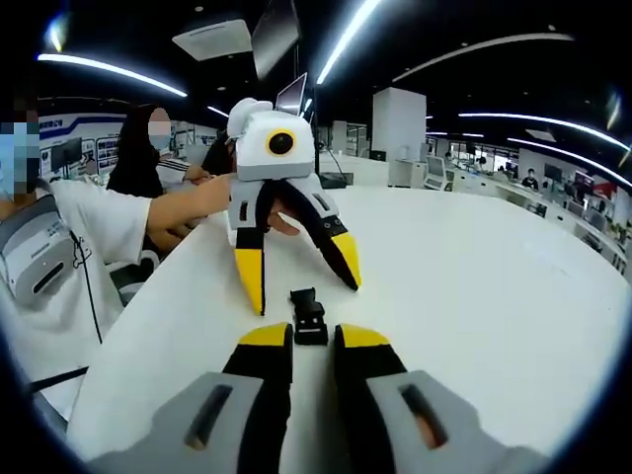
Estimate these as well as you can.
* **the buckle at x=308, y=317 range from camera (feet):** 0.4
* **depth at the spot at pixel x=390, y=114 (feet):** 13.1
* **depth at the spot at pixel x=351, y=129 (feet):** 17.1
